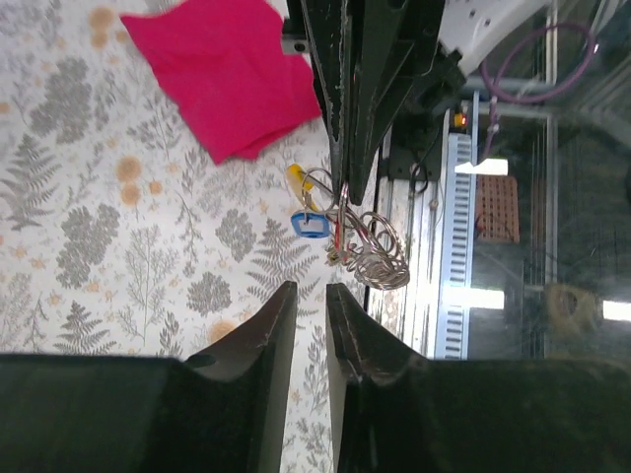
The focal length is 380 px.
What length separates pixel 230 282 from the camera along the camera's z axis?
522mm

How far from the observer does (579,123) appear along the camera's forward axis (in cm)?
53.5

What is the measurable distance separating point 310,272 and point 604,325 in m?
0.379

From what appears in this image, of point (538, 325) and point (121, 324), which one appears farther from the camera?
point (121, 324)

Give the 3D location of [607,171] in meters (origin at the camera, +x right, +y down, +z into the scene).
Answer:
(0.398, -0.096, 0.519)

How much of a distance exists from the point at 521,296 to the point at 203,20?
61.2 cm

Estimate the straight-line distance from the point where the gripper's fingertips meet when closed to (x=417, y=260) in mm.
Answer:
385

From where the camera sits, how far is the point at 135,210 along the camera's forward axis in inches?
21.86

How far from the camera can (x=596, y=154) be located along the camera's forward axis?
526mm

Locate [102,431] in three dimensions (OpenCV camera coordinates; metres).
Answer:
(-0.017, 0.015, 0.030)

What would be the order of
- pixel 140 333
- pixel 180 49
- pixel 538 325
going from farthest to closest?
1. pixel 180 49
2. pixel 140 333
3. pixel 538 325

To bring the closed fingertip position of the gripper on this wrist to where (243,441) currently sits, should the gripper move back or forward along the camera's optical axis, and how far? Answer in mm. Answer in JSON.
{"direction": "back", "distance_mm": 92}

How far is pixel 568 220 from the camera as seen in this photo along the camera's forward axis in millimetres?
506

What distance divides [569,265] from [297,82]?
0.447 m

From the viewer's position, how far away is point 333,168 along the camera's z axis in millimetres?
163

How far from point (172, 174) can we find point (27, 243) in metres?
0.238

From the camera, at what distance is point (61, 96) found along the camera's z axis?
0.606 metres

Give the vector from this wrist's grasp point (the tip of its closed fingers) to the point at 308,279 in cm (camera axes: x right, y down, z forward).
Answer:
(-0.9, 3.2, 36.6)

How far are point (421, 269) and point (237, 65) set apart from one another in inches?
15.49

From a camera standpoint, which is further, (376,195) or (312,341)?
(376,195)

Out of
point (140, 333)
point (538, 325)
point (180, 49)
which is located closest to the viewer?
point (538, 325)

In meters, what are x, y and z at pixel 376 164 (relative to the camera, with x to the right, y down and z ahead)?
(0.082, -0.110, 0.543)

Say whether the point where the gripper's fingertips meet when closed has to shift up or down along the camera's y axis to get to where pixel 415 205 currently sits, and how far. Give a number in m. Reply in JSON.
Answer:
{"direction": "up", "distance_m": 0.068}

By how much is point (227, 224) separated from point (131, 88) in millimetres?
279

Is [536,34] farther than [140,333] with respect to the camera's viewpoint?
Yes

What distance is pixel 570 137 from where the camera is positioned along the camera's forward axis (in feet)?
1.750

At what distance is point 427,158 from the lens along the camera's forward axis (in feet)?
1.734
